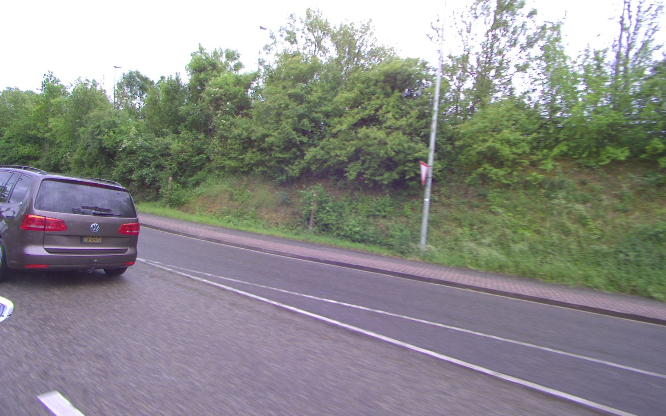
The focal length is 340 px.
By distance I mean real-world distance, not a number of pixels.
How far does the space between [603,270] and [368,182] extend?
8.24 meters

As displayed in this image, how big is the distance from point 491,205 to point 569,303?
5610 mm

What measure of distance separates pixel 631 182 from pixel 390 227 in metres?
8.09

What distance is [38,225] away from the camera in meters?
4.35

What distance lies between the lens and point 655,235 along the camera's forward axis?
33.8 ft

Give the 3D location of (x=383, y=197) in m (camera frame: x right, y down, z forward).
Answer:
(2.09, -0.84, 14.54)

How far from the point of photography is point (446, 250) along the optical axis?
1212 centimetres

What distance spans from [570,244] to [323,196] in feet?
29.5

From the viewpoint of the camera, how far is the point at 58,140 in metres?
30.9

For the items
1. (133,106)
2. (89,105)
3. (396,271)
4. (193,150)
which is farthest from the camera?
(133,106)

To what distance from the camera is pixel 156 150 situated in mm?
20757

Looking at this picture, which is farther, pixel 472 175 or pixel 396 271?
pixel 472 175

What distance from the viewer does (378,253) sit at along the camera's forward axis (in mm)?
12324

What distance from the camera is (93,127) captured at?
21297mm

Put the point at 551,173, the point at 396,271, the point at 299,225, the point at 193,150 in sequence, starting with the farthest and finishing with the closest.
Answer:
the point at 193,150 → the point at 299,225 → the point at 551,173 → the point at 396,271

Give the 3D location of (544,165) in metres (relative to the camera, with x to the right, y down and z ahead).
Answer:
(7.75, -1.85, 12.62)

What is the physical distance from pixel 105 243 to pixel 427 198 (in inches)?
379

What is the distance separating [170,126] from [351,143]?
47.2 ft

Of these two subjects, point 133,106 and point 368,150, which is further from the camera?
point 133,106

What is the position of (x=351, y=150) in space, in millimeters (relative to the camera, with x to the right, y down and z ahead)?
(688, -2663, 14153)

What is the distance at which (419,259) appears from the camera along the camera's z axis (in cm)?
1176

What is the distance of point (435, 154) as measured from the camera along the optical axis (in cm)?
1332

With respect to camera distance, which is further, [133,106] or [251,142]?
[133,106]
